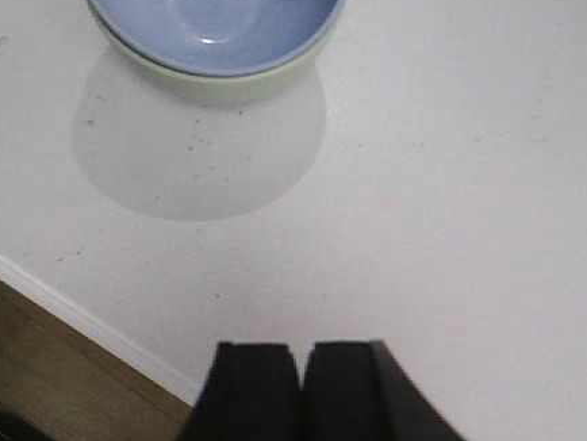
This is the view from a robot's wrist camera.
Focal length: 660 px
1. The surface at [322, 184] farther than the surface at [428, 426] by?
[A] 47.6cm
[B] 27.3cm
B
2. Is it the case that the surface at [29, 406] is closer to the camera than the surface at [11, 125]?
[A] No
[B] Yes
A
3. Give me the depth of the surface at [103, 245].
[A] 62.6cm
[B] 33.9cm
B
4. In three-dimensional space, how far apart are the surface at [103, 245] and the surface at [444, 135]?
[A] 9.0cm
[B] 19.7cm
B
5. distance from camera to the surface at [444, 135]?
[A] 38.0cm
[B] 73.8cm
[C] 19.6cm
A
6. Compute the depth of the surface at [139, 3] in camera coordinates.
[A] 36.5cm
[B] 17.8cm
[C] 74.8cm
A
